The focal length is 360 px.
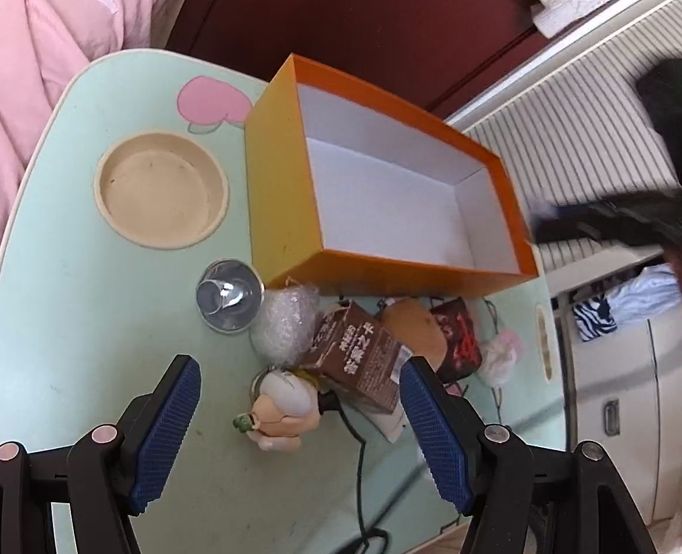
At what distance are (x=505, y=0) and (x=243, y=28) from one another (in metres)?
0.66

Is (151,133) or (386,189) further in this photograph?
(386,189)

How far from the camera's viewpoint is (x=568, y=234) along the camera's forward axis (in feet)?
0.72

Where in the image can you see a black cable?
(359, 492)

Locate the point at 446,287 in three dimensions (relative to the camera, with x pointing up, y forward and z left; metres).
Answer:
(-0.008, 0.257, -0.078)

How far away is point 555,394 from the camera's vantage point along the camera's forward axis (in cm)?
41.2

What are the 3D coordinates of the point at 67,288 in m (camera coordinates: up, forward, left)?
(-0.006, 0.131, 0.126)

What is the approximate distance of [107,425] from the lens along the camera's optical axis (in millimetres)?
68

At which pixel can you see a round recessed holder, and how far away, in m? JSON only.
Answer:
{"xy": [162, 189], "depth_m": 0.186}

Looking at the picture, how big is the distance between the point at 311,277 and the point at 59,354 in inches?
5.14

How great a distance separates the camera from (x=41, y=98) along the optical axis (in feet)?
0.66

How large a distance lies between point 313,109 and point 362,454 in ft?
0.77

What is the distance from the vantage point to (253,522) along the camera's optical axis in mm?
149

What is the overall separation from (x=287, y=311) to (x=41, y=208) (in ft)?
0.46

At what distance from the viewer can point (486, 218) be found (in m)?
0.34

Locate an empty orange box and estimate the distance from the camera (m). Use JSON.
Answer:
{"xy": [283, 171], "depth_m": 0.182}

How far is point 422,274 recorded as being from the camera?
21.0 cm

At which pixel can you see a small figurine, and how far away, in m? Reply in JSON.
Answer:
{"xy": [286, 404], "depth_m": 0.159}

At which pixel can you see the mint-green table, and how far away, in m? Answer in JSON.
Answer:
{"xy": [79, 346], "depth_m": 0.128}

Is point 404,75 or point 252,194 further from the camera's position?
point 404,75

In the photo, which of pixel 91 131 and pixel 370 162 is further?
pixel 370 162

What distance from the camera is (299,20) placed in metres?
0.70

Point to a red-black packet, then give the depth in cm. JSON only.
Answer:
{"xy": [460, 340], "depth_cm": 25.1}
